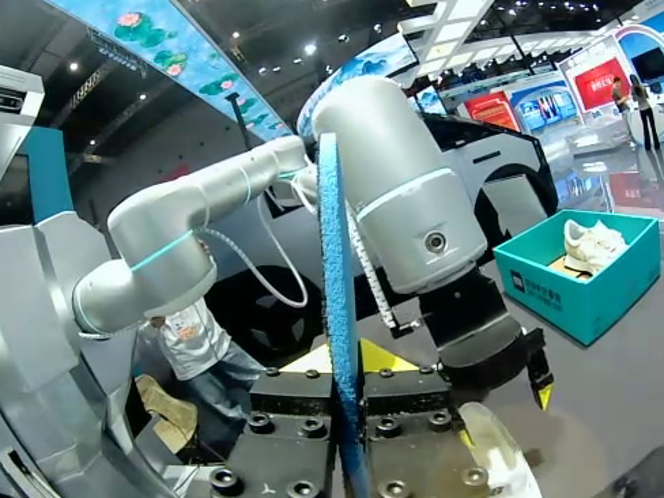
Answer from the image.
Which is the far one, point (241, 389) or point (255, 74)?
point (255, 74)
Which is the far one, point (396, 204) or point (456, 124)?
point (456, 124)
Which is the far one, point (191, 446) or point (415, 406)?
point (191, 446)
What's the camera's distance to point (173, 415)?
approx. 153 centimetres
